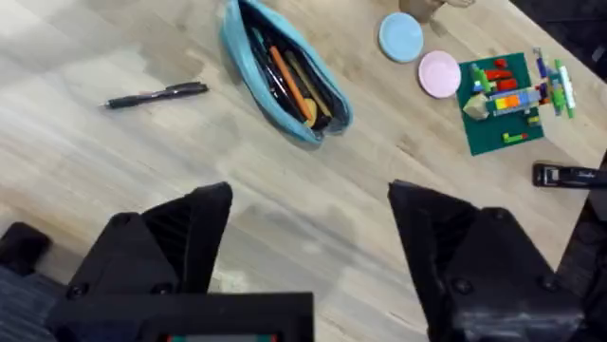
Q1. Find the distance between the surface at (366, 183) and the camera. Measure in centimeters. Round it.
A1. 55 cm

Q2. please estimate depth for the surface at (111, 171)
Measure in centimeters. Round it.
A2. 46 cm

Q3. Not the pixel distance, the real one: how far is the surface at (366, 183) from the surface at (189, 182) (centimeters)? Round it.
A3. 27 cm

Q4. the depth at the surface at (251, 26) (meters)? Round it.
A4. 0.48 m

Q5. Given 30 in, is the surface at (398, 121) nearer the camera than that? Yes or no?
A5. yes

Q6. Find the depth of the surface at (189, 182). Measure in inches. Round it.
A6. 19 in

